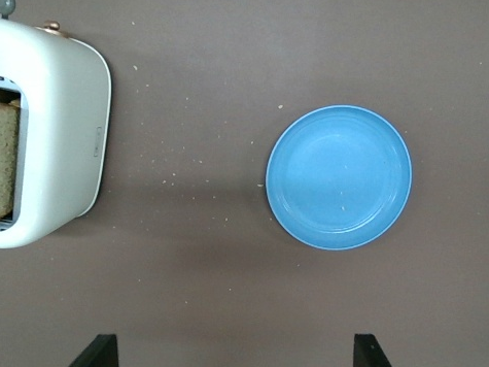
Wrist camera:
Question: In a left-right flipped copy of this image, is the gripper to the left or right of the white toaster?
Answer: left

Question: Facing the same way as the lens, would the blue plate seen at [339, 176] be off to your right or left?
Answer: right

